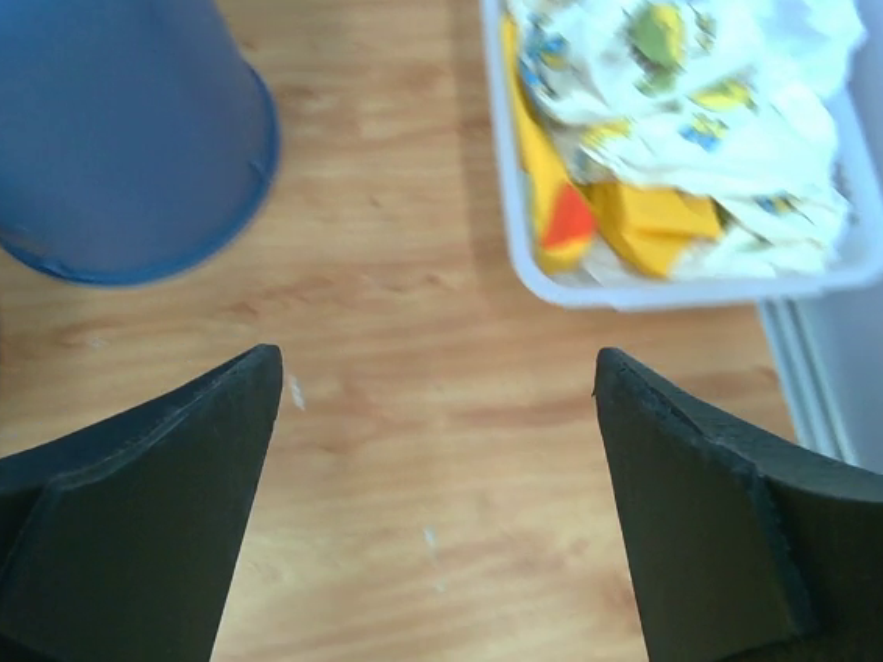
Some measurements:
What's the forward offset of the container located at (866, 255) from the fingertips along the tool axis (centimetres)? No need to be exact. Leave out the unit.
20

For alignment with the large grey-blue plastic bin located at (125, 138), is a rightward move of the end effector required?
nope

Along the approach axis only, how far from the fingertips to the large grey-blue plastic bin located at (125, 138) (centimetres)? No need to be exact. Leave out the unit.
21

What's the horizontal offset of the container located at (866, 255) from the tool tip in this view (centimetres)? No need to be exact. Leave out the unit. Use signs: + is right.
+28

